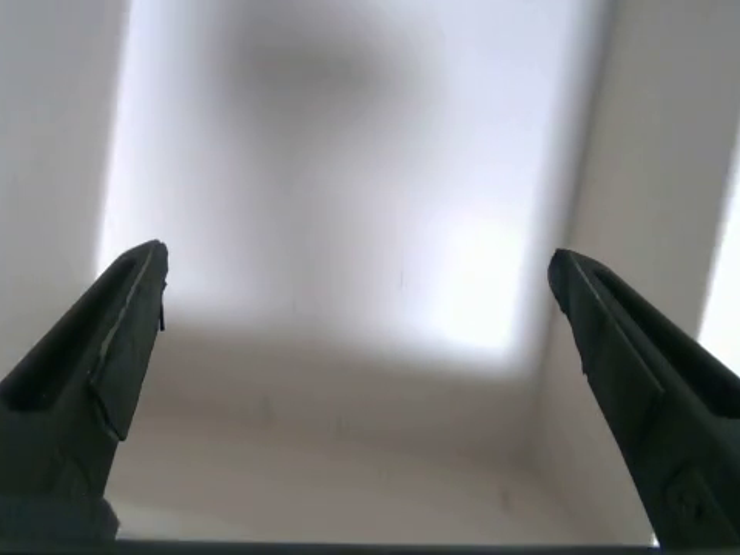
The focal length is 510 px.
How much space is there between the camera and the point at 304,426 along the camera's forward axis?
36.2cm

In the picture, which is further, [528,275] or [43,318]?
[528,275]

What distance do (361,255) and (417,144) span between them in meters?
0.085

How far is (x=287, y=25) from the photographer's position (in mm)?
337

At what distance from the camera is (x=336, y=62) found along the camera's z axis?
342 mm

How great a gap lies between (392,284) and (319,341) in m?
0.066

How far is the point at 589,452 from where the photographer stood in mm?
294

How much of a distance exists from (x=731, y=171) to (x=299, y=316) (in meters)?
0.253

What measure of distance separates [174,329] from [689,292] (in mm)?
305

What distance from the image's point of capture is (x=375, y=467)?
332 mm

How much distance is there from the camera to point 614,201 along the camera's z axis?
0.976 ft

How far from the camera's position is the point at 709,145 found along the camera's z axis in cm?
23.6

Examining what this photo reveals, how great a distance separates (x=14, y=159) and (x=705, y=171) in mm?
326

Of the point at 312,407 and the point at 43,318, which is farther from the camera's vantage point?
the point at 312,407

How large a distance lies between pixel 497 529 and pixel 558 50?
0.307 metres

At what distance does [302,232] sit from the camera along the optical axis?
1.156ft

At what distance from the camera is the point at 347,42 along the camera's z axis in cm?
34.2

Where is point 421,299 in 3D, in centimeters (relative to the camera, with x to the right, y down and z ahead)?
(3.6, 1.6, 36.5)

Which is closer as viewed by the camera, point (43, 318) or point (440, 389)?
point (43, 318)

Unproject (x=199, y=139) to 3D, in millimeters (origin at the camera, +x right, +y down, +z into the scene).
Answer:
(-117, -95, 338)

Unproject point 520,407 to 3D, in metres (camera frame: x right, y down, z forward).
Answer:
(0.104, 0.091, 0.364)
